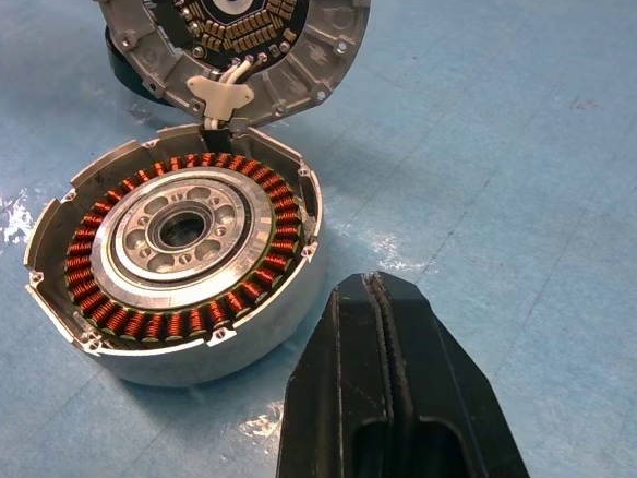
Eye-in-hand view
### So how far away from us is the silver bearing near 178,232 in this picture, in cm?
16.1 centimeters

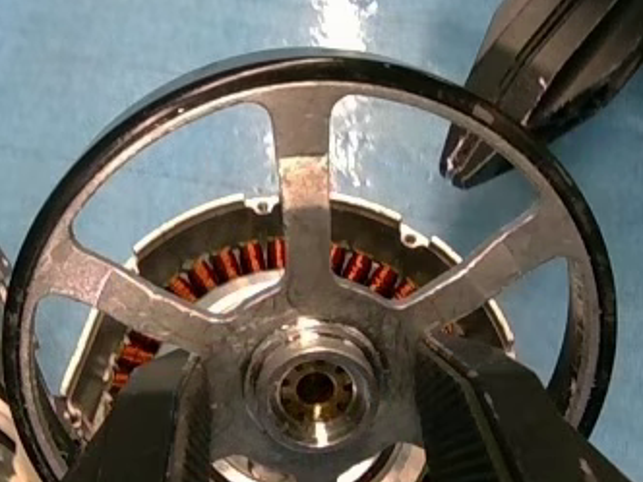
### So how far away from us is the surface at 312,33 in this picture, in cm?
23.8 centimeters

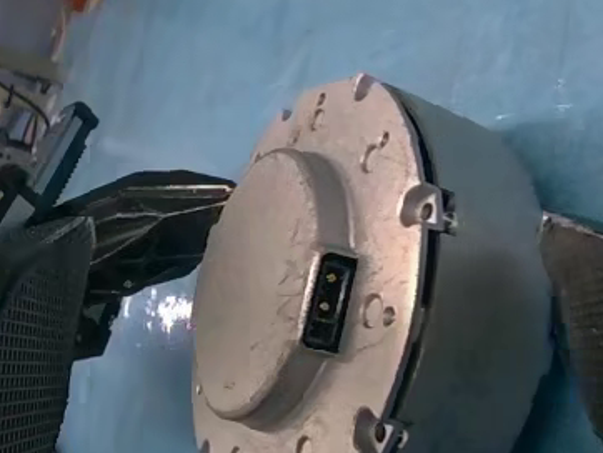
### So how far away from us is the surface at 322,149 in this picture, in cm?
14.9 centimeters

